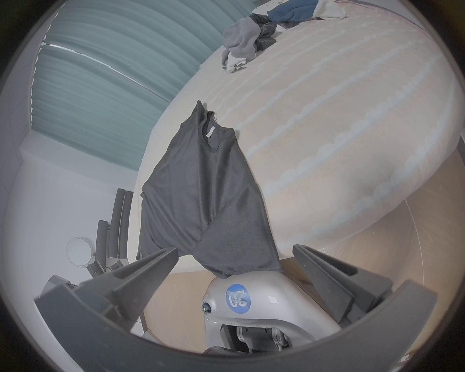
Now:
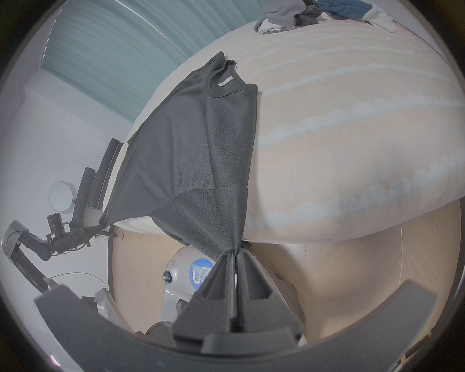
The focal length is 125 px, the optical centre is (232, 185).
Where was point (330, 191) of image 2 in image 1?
[310, 223]
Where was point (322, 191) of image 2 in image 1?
[304, 224]
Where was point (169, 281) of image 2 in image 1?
[209, 311]
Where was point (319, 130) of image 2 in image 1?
[295, 181]
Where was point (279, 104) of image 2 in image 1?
[263, 161]
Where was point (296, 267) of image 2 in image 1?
hidden
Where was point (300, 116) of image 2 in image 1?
[280, 171]
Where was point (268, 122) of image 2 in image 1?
[259, 180]
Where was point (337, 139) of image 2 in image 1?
[308, 185]
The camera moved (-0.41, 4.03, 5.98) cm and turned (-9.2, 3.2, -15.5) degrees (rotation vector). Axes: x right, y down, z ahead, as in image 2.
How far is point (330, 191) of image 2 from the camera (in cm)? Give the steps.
Match in image 1: (310, 223)
Lens distortion: too large to triangulate
Estimated depth: about 8.2 cm
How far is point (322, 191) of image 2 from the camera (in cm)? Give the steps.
Match in image 1: (304, 224)
Lens distortion: too large to triangulate
Estimated depth: about 8.5 cm
